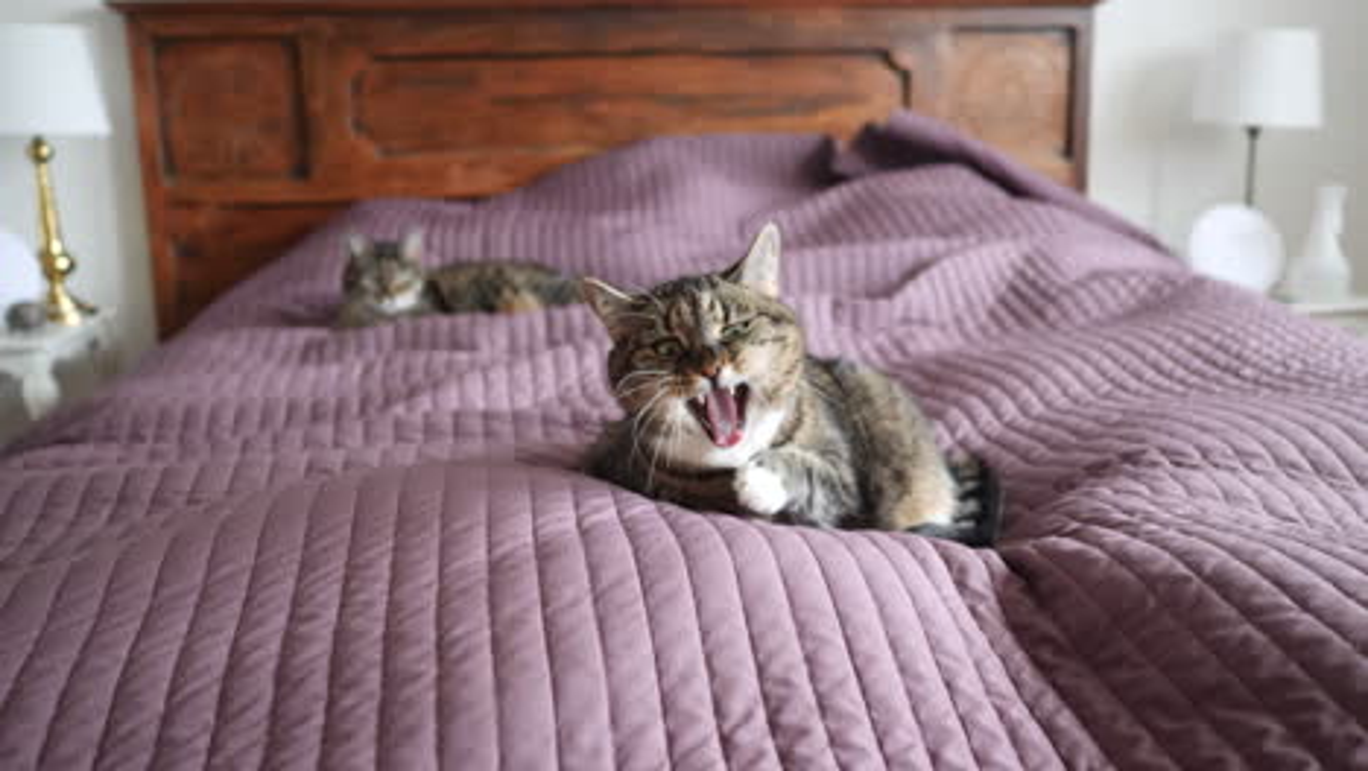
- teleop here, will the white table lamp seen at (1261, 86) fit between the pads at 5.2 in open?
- No.
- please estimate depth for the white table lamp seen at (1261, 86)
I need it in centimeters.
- ~281.5 cm.
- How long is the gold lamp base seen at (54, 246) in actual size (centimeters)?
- ~33.1 cm.
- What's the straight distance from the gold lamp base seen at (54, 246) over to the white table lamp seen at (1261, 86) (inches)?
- ~84.8 in.
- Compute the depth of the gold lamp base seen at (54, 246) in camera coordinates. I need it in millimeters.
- ~2747 mm.
